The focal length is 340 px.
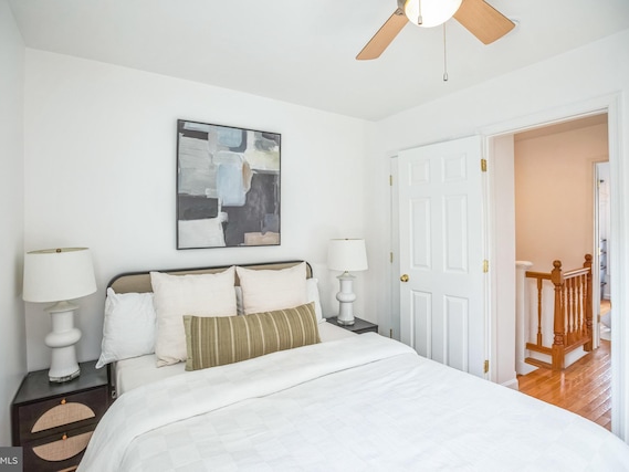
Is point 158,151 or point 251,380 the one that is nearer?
point 251,380

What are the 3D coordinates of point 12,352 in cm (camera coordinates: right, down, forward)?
(-158, 61, 169)

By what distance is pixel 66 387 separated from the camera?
1.79m

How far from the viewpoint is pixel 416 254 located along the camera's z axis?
10.1 feet

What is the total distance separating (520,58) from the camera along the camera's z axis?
2.24 m

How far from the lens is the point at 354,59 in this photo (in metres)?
2.24

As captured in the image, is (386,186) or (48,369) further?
(386,186)

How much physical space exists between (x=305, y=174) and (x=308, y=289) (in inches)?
43.5

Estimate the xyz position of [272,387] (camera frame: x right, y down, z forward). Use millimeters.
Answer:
(-200, 715, 1583)

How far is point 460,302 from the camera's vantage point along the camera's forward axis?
277 cm

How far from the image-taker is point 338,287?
11.1ft

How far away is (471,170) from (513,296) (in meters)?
1.35

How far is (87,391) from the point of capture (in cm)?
180

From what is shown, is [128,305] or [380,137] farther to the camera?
[380,137]

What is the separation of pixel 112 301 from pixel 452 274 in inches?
98.8

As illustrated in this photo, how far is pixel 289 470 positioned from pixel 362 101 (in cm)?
278

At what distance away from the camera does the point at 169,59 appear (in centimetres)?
219

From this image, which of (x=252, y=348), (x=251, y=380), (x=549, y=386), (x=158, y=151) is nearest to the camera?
(x=251, y=380)

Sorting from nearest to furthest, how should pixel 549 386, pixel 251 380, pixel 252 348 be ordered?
pixel 251 380, pixel 252 348, pixel 549 386

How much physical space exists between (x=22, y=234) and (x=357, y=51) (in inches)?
92.1

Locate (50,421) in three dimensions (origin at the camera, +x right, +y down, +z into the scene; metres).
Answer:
(-1.39, 0.97, 1.71)

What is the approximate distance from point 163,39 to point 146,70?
19.2 inches

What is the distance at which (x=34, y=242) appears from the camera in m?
2.01
